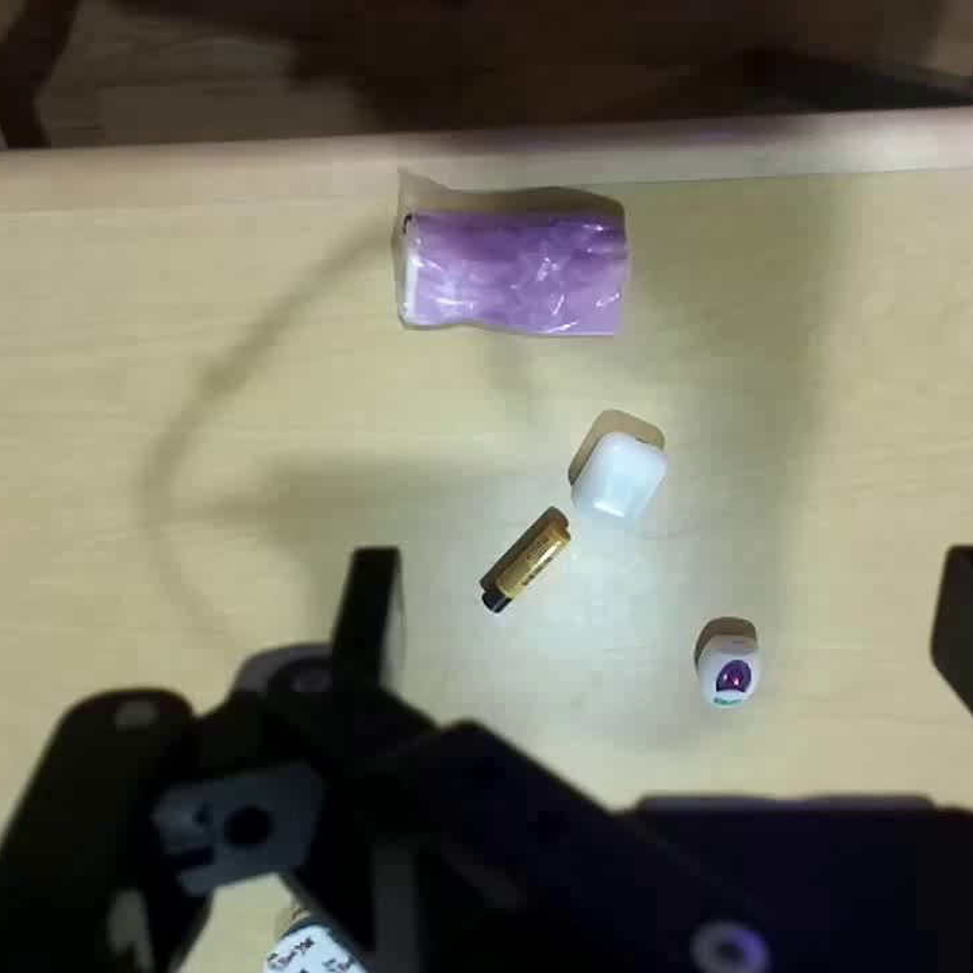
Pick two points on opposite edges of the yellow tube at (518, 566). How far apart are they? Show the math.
Actual size ≈ 7.4 cm
Endpoints: (484, 603), (567, 517)
Apparent size = √((567 - 484)² + (603 - 517)²) = 120 px
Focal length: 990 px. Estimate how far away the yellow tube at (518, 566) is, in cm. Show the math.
Distance from the camera = focal length × actual size / apparent size = 990 × 7.4 / 120 = 61.0 cm
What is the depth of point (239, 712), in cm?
11.8
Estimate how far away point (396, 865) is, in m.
0.096
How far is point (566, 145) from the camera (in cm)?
49.3
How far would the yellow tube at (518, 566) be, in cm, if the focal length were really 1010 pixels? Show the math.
Distance from the camera = focal length × actual size / apparent size = 1010 × 7.4 / 120 = 62.3 cm
